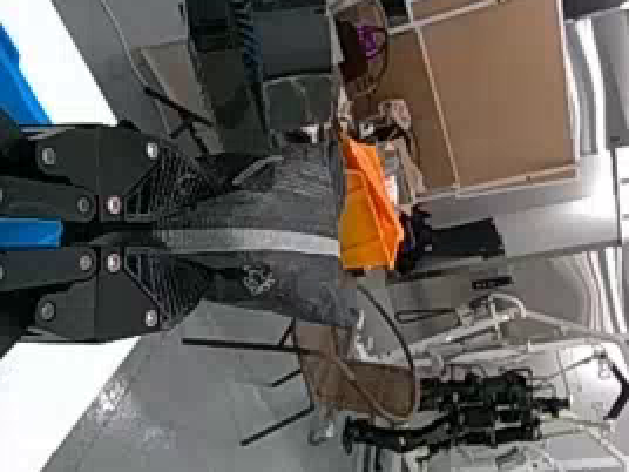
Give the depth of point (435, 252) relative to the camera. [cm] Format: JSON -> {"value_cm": 520.7}
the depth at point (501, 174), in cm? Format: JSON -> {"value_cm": 373.2}
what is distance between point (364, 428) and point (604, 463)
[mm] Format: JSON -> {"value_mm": 3888}
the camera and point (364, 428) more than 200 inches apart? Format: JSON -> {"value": false}
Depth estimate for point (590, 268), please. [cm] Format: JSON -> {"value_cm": 461.4}
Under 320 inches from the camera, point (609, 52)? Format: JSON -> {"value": true}
